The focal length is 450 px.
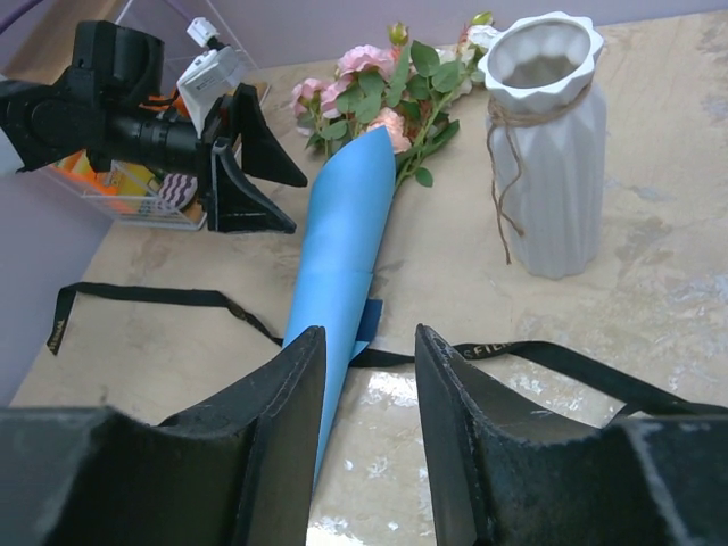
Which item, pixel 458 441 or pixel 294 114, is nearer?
pixel 458 441

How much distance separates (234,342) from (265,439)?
52.9 cm

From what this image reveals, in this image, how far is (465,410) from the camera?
0.256 ft

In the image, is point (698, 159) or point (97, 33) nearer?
point (97, 33)

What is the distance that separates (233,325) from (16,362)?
1.324ft

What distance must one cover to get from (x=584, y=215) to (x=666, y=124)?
217mm

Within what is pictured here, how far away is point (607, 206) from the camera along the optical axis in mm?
459

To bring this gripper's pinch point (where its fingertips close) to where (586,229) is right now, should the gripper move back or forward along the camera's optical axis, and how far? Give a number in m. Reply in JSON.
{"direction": "forward", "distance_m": 0.231}

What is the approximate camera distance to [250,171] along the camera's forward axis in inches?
20.07

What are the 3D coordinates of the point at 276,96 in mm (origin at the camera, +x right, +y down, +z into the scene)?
(-163, -311, 754)

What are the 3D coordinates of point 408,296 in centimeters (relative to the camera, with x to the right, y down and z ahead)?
(4.0, 1.8, 50.3)

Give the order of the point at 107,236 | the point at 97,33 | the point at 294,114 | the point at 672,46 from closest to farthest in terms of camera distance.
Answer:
the point at 97,33 → the point at 672,46 → the point at 294,114 → the point at 107,236

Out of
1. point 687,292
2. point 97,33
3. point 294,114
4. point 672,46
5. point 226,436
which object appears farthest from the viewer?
point 294,114

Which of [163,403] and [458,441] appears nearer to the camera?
[458,441]

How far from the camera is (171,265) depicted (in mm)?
680

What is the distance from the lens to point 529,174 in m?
0.313

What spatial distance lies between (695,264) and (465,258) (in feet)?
0.698

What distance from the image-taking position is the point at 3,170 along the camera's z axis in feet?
1.120

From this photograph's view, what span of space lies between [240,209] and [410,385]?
243 millimetres

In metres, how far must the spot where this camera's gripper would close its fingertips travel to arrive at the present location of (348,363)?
0.327

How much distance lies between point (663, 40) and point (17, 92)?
654 mm

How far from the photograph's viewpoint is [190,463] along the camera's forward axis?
0.047 metres

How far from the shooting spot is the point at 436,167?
56.8cm

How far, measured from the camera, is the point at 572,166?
1.004 feet

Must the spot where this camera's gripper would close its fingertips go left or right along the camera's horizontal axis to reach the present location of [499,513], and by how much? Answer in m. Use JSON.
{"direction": "right", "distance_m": 0.018}

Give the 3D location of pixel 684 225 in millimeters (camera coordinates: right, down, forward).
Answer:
(297, -52, 422)

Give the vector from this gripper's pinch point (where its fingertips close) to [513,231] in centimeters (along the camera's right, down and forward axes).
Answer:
(12.7, -6.1, 25.0)
